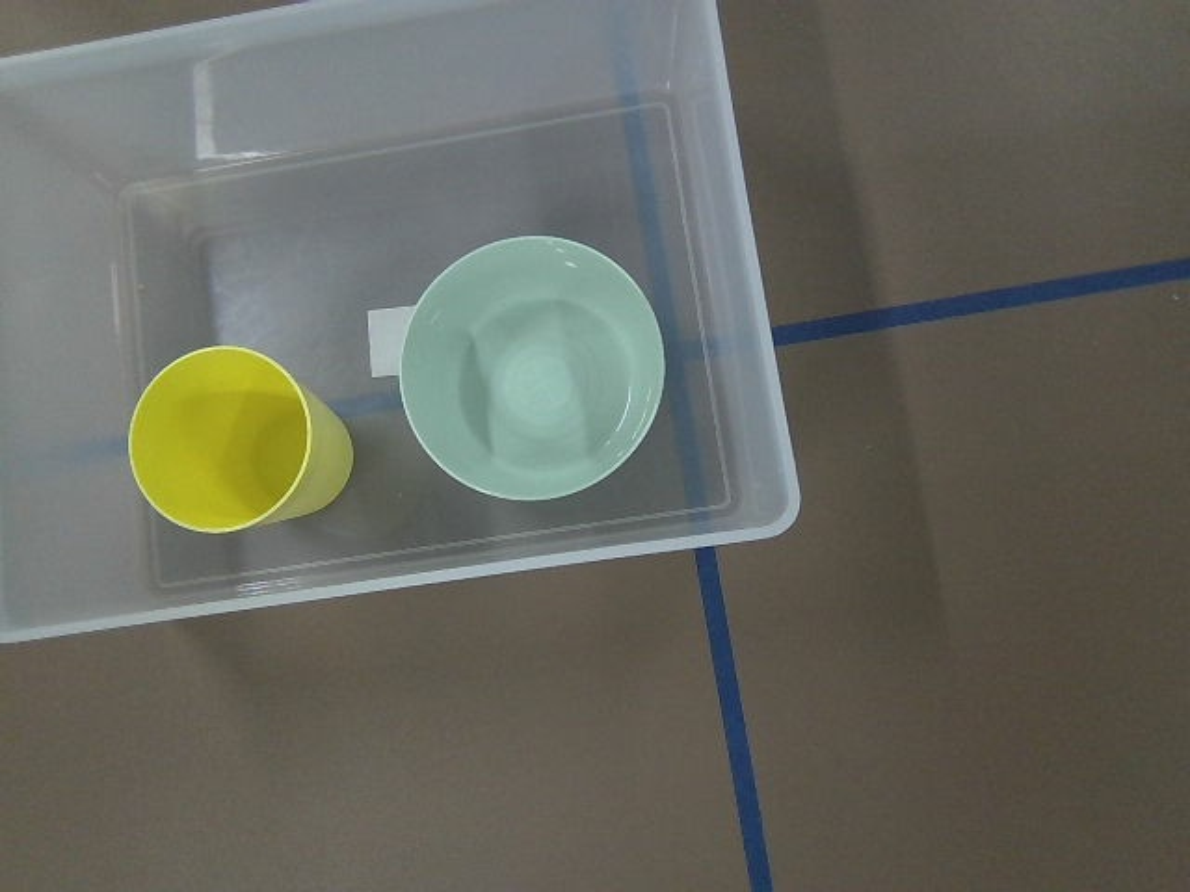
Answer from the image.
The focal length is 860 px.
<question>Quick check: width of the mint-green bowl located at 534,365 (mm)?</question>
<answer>Around 121 millimeters across.</answer>
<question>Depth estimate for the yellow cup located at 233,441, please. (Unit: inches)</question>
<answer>16.5 inches from the camera.</answer>
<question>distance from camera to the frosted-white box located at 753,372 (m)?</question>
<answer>The depth is 0.344 meters.</answer>
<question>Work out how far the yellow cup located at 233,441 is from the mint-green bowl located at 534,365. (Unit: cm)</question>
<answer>That's roughly 15.1 centimeters.</answer>
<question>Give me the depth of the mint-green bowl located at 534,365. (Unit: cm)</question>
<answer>43.1 centimeters, roughly.</answer>
